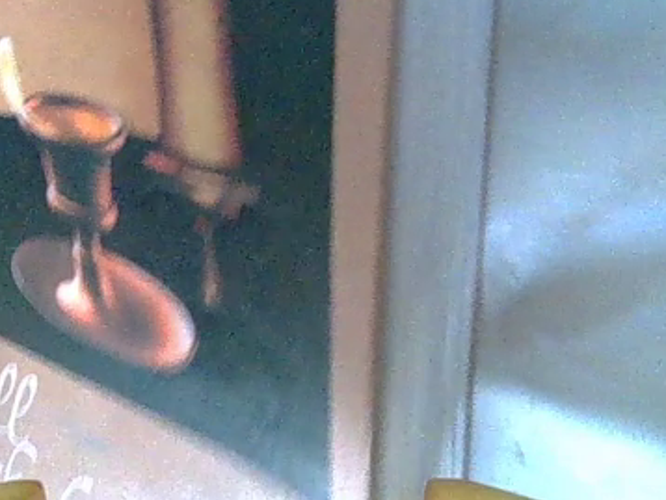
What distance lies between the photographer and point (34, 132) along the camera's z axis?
0.308 ft

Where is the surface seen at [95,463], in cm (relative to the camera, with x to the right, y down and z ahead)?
(-4.1, 3.7, 12.3)

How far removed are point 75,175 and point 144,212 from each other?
1.2cm

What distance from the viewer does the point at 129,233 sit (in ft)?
0.30

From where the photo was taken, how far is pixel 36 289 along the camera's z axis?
109 mm

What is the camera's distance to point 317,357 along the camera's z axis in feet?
0.28

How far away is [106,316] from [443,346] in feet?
0.15

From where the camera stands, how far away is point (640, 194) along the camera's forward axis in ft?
0.29

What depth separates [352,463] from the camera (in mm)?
89

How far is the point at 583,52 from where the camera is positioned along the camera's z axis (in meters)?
0.08

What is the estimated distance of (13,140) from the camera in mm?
97

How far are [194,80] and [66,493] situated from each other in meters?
0.09

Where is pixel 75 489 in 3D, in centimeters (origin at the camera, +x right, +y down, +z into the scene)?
(-4.7, 4.4, 13.0)

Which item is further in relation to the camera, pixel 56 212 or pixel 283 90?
pixel 56 212

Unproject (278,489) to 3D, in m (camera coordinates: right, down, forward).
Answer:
(-0.008, 0.032, 0.099)

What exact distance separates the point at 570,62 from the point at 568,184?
0.01 m

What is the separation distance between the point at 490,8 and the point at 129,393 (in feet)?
0.24

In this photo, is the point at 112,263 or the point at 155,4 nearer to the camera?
the point at 155,4

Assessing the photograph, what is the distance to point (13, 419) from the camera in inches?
5.19

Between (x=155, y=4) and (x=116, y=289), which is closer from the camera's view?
(x=155, y=4)

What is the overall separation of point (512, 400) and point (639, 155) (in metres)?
0.04
